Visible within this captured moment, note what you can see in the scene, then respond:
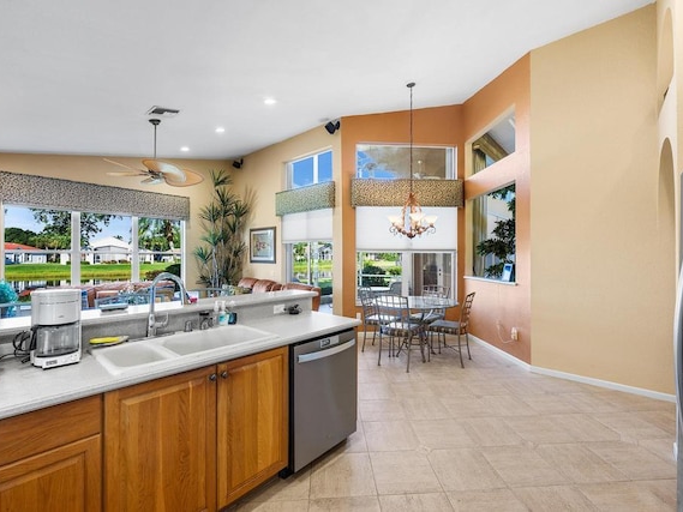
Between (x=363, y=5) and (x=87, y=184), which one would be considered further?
(x=87, y=184)

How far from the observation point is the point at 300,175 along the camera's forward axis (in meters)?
6.82

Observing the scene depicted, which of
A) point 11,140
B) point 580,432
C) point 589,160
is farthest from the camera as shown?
point 11,140

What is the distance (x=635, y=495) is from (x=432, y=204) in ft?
14.0

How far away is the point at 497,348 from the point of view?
191 inches

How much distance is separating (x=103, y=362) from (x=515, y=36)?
4533 millimetres

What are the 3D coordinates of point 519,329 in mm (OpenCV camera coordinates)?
(2154, 885, 4364)

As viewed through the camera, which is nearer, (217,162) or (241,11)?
(241,11)

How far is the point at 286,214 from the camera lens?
6.77 meters

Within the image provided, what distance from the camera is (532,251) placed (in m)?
4.13

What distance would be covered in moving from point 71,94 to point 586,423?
6276 millimetres

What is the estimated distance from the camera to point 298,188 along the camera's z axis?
6.49 metres

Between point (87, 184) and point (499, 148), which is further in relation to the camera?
point (87, 184)

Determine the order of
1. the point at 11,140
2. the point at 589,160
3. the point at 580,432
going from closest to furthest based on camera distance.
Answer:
the point at 580,432 → the point at 589,160 → the point at 11,140

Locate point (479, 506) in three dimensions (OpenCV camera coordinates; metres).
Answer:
(0.76, 1.38, 1.99)

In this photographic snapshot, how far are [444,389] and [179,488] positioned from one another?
2.70 metres

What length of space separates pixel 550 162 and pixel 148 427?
4.35 meters

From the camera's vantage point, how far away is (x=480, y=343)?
5273 mm

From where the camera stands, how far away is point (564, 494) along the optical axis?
206 centimetres

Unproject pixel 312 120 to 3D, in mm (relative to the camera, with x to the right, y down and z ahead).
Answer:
(-456, -2169, 5831)

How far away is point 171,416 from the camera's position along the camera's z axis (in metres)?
1.61

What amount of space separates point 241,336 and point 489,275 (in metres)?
4.10

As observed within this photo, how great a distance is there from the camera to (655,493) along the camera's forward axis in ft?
6.75
